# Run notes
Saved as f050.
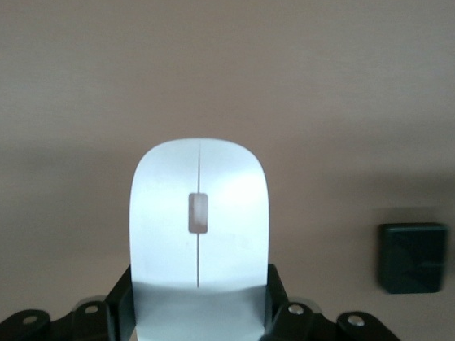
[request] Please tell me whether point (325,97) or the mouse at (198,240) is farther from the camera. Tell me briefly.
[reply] point (325,97)
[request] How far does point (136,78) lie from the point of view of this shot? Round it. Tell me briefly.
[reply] Somewhere near 34 centimeters.
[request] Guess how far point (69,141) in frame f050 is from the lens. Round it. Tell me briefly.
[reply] Approximately 35 centimeters.
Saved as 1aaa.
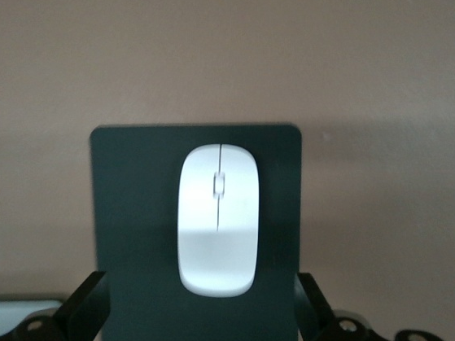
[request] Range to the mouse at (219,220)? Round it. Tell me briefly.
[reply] About 23 centimeters from the camera.
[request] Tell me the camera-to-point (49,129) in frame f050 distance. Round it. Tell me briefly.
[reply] Its depth is about 35 centimeters.
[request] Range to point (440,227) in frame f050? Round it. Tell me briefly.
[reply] Estimated at 36 centimeters.
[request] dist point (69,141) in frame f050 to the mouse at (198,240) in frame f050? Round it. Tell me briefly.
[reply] Somewhere around 28 centimeters.
